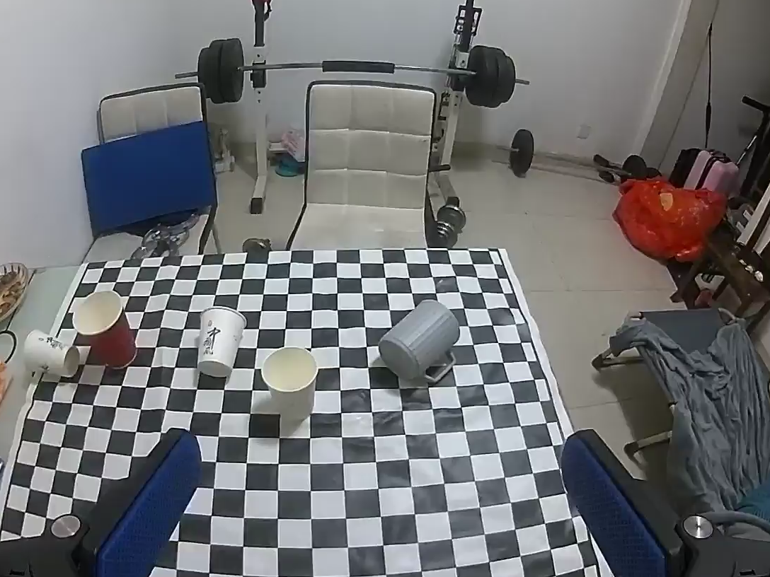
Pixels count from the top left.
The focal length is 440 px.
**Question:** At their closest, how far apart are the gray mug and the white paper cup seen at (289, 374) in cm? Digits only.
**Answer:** 10.9

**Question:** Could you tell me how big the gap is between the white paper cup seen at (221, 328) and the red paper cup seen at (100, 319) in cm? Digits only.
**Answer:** 11.3

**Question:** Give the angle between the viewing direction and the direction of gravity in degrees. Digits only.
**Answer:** 44

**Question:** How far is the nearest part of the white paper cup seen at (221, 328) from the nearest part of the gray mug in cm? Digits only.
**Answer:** 21.1

